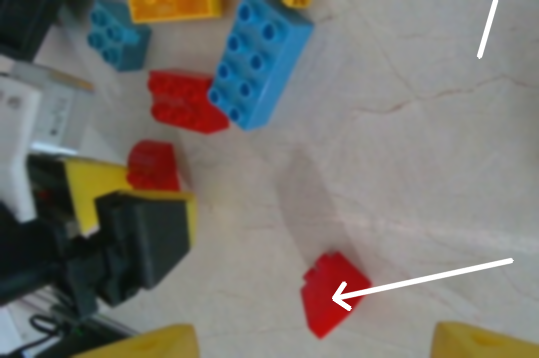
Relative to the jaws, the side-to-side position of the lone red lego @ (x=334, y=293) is 1.3 centimeters to the right.
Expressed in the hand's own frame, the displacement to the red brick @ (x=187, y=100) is 7.2 centimeters to the left, 2.5 centimeters up and 15.8 centimeters forward.
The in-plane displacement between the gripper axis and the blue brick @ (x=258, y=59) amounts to 2.6 centimeters to the left and 5.1 centimeters up.
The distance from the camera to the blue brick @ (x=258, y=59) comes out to 18.8 centimeters.
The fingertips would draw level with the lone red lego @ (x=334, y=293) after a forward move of 9.6 centimeters.
